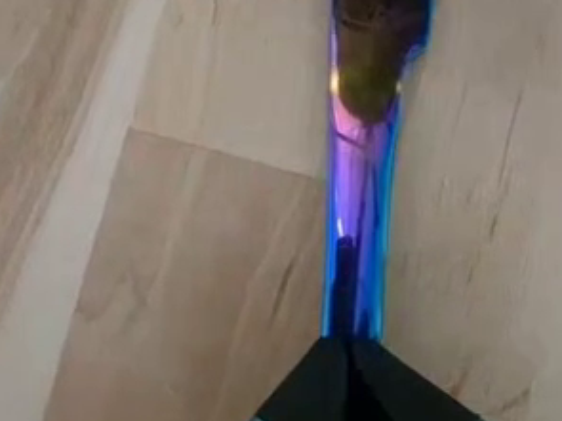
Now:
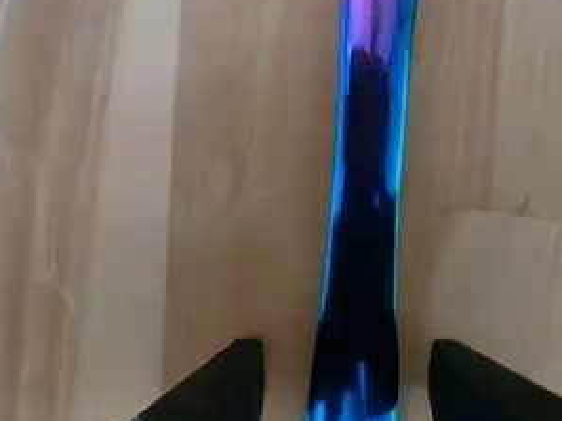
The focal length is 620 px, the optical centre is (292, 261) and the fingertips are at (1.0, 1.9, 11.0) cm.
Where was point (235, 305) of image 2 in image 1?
out of view
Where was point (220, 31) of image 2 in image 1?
[145, 186]
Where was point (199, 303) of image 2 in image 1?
[77, 415]
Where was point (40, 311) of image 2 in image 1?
out of view
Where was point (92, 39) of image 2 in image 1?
[40, 172]
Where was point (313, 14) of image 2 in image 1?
[225, 187]
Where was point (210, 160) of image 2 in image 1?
[115, 288]
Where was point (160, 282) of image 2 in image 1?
[46, 389]
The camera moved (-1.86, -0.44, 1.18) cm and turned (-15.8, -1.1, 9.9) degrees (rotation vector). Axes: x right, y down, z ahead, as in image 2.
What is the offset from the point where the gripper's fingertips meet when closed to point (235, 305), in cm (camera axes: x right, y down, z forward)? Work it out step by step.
Match in image 1: out of view, so can't triangulate
Estimated depth ≈ 10.7 cm
Right of the camera = (x − centre x) × depth ÷ focal length = (235 − 292) × 10.7 ÷ 620 = -1.0 cm
Down from the camera = (y − centre y) × depth ÷ focal length = (305 − 261) × 10.7 ÷ 620 = 0.8 cm
From the fingertips = (right, down, depth) − fingertips = (-1.0, 0.8, 10.7) − (1.0, 1.9, 11.0) = (-2.0, -1.1, -0.3) cm
Would the fingertips close on that exact spot? maybe
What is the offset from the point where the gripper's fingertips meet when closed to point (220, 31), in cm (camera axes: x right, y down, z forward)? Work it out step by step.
Match in image 1: (145, 186)
Lens distortion: small
With the camera's turn undone = (145, 186) rotated by (15.8, 1.1, -9.9) degrees = (121, 32)
Shift in x = 121 − 220 = -99 px
Pixels from centre = 121 − 292 = -171 px
Depth = (focal length × move right − pixels from centre × move ahead) ÷ shift = (620 × (-1.86) − (-171) × 1.18) ÷ (-99) = (-1153.2 − (-201.78)) ÷ (-99) = -951.42 ÷ (-99) = 9.6 cm
Right of the camera = (x − centre x) × depth ÷ focal length = (220 − 292) × 9.6 ÷ 620 = -1.1 cm
Down from the camera = (y − centre y) × depth ÷ focal length = (31 − 261) × 9.6 ÷ 620 = -3.6 cm
From the fingertips = (right, down, depth) − fingertips = (-1.1, -3.6, 9.6) − (1.0, 1.9, 11.0) = (-2.1, -5.5, -1.4) cm
Would the fingertips close on that exact spot? no
